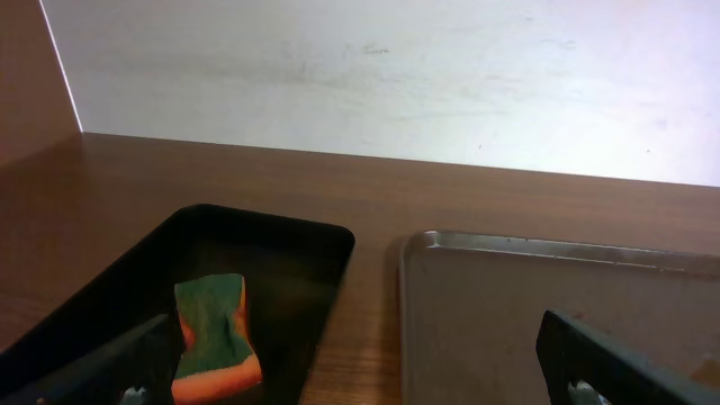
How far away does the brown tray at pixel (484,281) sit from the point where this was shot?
About 36.4 centimetres
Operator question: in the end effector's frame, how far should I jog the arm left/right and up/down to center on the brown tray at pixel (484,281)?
Right 12.2 centimetres / down 15.8 centimetres
